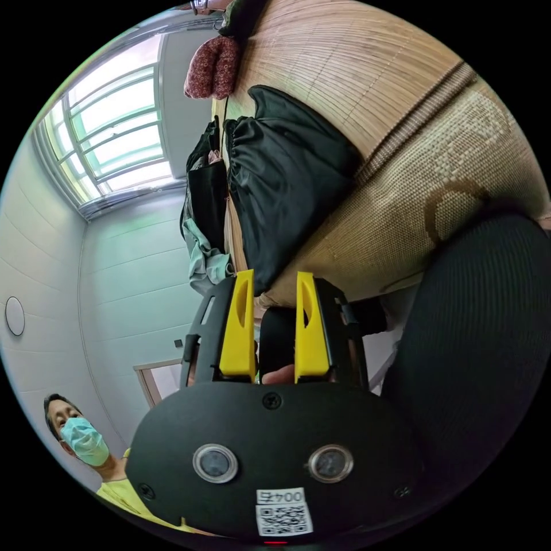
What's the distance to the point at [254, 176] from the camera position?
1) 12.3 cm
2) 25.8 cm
2

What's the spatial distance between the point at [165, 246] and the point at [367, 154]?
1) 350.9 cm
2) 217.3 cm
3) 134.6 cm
1

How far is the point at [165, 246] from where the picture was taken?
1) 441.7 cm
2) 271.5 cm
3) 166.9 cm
2

